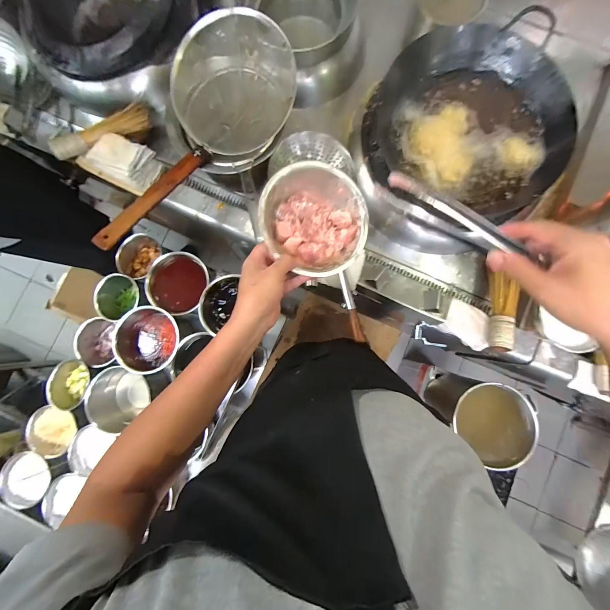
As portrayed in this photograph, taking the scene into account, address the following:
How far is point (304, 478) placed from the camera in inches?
7.80

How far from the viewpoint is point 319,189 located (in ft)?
1.475

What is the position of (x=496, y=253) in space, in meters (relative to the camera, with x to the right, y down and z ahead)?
(0.205, -0.055, 0.292)

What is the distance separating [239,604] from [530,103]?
38.37 inches

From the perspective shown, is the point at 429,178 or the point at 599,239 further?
the point at 429,178

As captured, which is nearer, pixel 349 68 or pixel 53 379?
pixel 53 379

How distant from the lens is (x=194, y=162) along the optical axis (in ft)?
2.079

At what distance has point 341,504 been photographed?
177 mm

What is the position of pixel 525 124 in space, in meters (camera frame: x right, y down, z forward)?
(0.518, -0.425, 0.642)

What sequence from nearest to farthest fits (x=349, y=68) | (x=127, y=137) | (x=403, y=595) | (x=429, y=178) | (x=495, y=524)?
(x=403, y=595)
(x=495, y=524)
(x=429, y=178)
(x=127, y=137)
(x=349, y=68)

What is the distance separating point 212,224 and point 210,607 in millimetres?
814

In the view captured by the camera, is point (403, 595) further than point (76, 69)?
No

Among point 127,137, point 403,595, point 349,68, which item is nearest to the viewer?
point 403,595

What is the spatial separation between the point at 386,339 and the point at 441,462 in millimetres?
1280

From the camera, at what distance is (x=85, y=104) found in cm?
78.9

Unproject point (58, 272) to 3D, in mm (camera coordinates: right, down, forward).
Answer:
(-1346, -177, 1478)

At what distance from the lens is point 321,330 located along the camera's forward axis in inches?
60.42

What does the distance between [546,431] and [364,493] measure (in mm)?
1766

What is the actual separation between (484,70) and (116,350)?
1.097 metres

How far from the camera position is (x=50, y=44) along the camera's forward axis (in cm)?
71.0

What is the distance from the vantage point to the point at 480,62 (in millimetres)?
637

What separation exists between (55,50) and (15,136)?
0.836 ft

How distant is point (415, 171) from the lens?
0.640m
